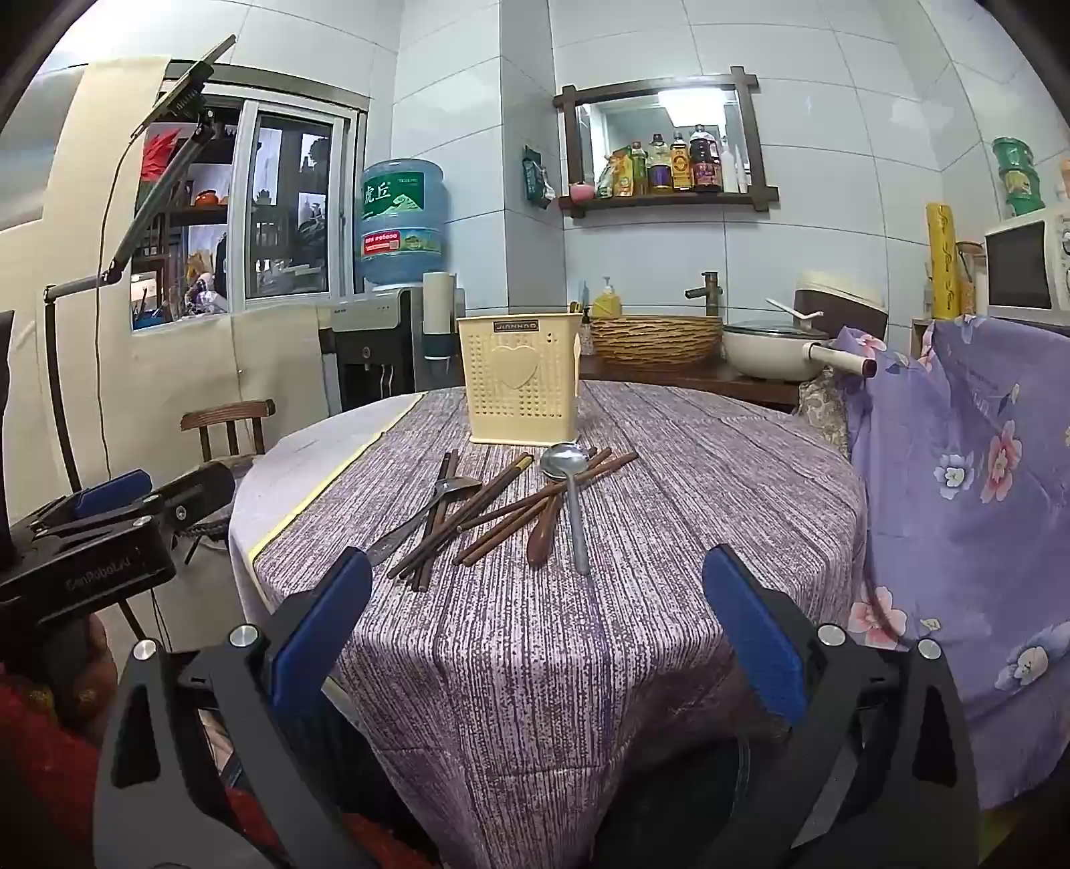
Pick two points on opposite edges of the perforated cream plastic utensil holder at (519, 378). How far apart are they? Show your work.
Real size: about 13.6 cm
Opposite edges: (465, 385), (578, 378)
Size in pixels = sqrt((578 - 465)^2 + (385 - 378)^2) = 113 px
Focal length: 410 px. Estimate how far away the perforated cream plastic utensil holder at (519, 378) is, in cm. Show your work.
Depth = focal length * real size / size in pixels = 410 * 13.6 / 113 = 49.3 cm
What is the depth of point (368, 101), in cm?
105.0
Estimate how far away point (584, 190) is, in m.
1.244
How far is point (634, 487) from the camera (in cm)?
36.7
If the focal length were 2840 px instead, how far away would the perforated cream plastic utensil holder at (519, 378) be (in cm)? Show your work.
Depth = focal length * real size / size in pixels = 2840 * 13.6 / 113 = 341.8 cm
